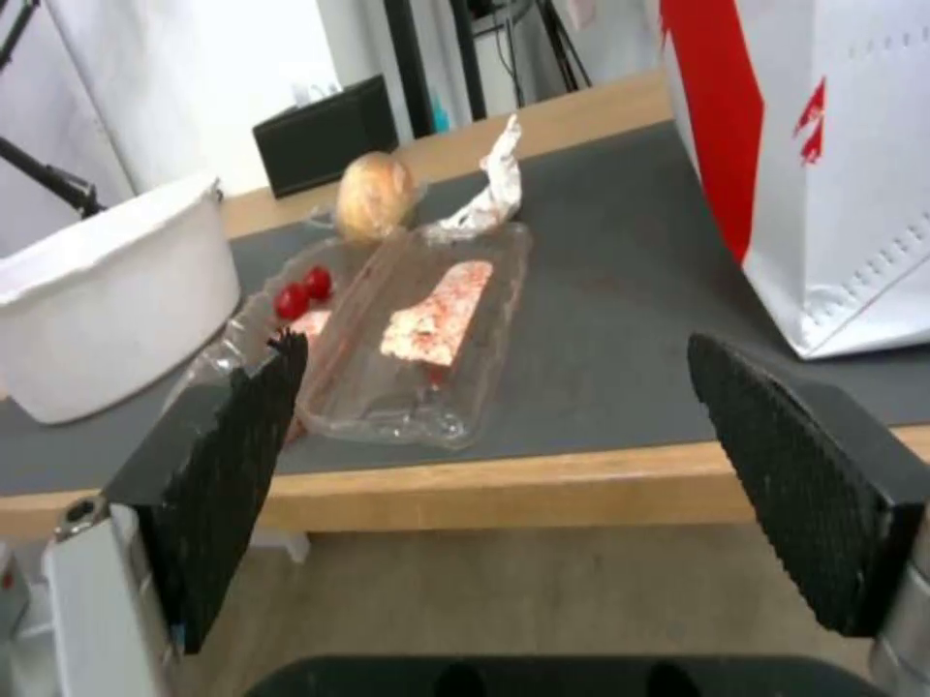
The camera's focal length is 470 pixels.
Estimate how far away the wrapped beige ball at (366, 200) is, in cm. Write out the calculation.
Physical size ≈ 8.9 cm
Edges: (334, 221), (411, 173)
Size in pixels = √((411 − 334)² + (221 − 173)²) = 91 px
Distance from the camera = focal length × physical size / size in pixels = 470 × 8.9 / 91 = 46.0 cm
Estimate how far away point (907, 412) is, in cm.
18.1
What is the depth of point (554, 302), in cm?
31.7
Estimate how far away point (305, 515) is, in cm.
26.9
